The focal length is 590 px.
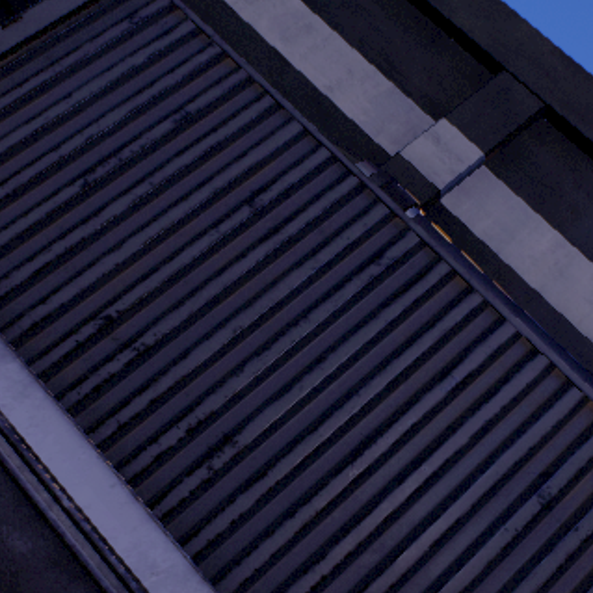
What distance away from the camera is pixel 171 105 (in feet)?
14.6

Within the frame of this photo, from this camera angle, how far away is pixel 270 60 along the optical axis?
11029 mm

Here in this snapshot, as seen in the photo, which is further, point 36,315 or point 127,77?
point 127,77

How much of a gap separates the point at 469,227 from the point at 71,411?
7.48 m

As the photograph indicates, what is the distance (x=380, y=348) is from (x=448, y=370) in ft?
1.43

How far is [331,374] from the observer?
351 cm

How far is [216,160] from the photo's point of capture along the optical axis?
423cm

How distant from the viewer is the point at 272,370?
355 cm

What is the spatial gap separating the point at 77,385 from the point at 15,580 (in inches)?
43.5

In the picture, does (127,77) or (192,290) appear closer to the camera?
(192,290)

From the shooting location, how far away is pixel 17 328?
3.68m

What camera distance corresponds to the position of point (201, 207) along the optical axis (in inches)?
160

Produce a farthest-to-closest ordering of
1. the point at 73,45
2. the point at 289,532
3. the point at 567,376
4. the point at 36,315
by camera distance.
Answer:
the point at 73,45, the point at 36,315, the point at 567,376, the point at 289,532

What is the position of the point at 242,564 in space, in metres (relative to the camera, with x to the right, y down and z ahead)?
(-0.29, 1.45, 3.03)

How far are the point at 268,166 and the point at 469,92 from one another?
762cm

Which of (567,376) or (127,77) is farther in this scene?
(127,77)

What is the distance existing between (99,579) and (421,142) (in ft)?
28.3

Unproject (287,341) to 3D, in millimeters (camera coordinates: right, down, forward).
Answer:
(-49, 290, 3607)

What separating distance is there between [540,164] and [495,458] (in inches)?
312

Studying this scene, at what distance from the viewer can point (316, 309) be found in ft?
12.1

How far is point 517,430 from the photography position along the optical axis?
3344 millimetres

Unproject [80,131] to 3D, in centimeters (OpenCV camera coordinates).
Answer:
(-140, -103, 431)

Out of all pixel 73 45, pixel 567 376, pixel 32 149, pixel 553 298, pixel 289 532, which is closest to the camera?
pixel 289 532
